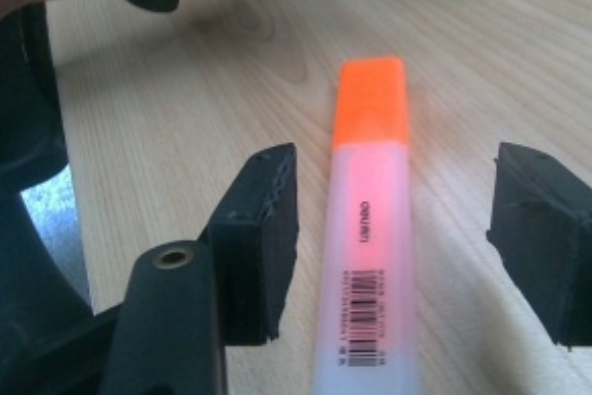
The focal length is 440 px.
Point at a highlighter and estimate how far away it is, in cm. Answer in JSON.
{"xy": [367, 245], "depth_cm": 11.7}
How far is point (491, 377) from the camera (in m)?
0.11
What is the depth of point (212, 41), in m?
0.21
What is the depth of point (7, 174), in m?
0.21
